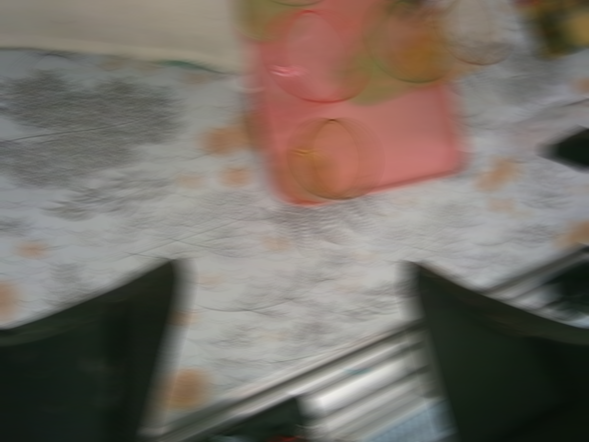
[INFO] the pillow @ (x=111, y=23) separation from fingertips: 23 centimeters
